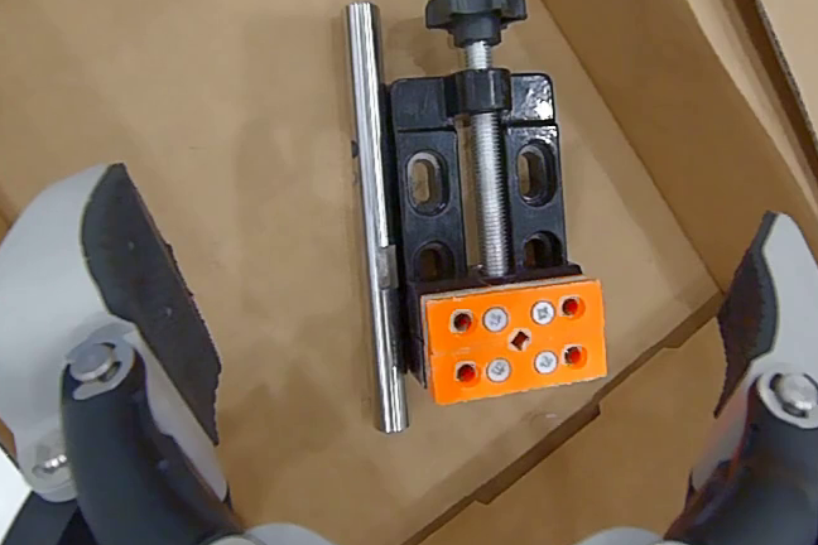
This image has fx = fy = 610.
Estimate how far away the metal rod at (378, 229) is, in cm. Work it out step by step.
Actual size ≈ 15.0 cm
Opposite edges: (360, 1), (395, 433)
Size in the image = √((395 − 360)² + (433 − 1)²) = 433 px
Distance = focal length × actual size ÷ size in the image = 610 × 15.0 ÷ 433 = 21.1 cm
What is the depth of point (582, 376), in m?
0.188
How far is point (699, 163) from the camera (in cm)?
21.6
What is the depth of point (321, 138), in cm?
21.9
